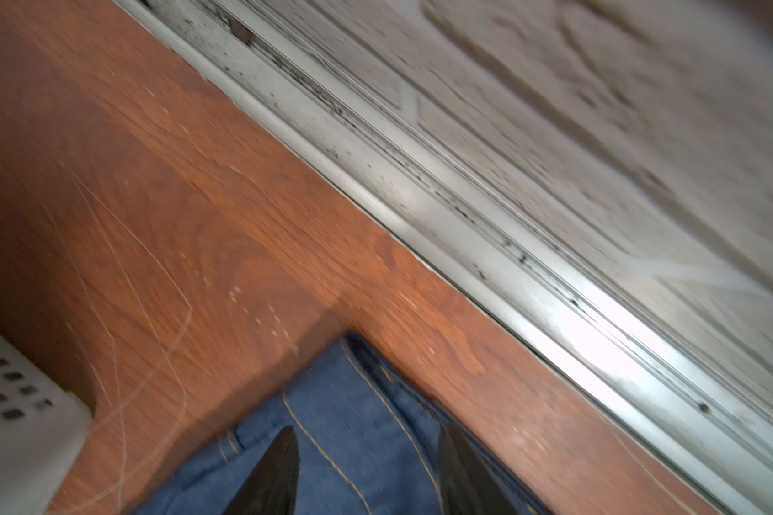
Along the approach direction, how far is the white basket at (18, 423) past the fingertips?
Answer:
31 mm.
Determine the axial distance between the fingertips and the denim.
Answer:
43 mm.
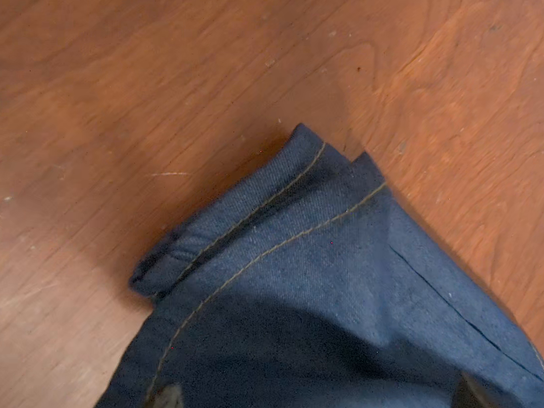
Along the approach direction, how far is the cloth at (315, 329) past the fingertips?
Answer:
59 mm.
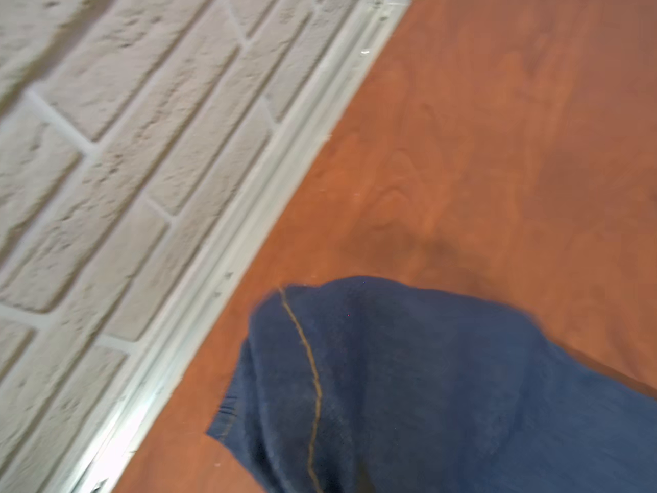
Along the approach direction, how far is the cloth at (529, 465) past the fingertips?
Answer:
68 mm.
